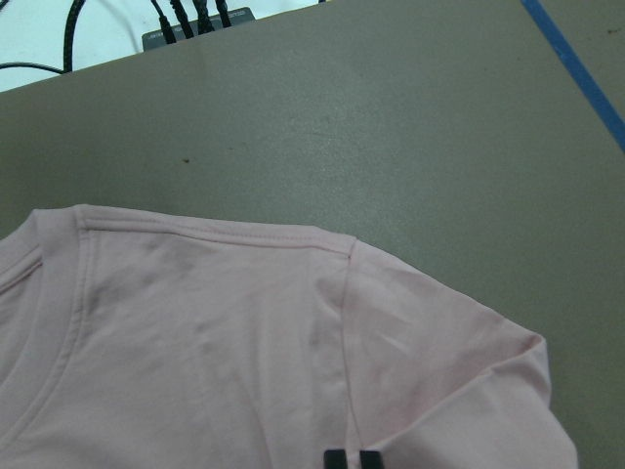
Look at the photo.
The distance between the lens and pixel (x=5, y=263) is 21.0 cm.
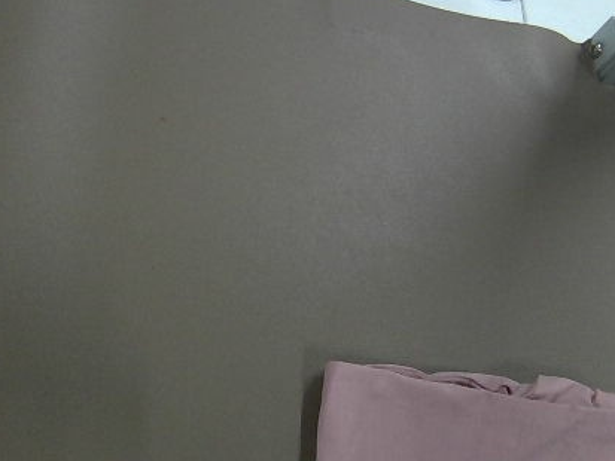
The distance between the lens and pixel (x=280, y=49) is 36.0 cm.
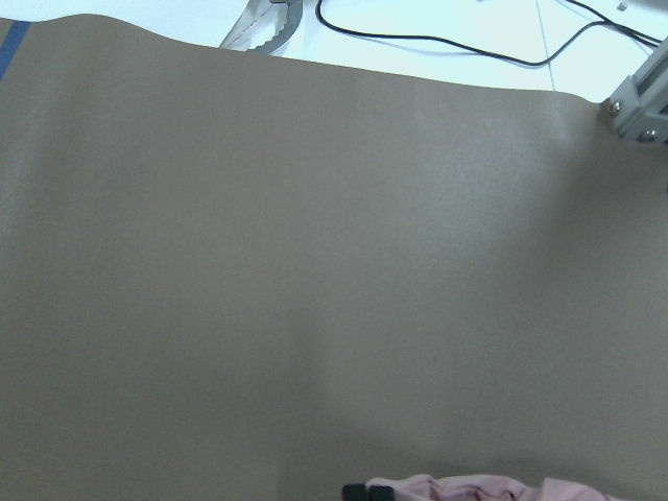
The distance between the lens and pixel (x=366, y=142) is 28.1 cm.
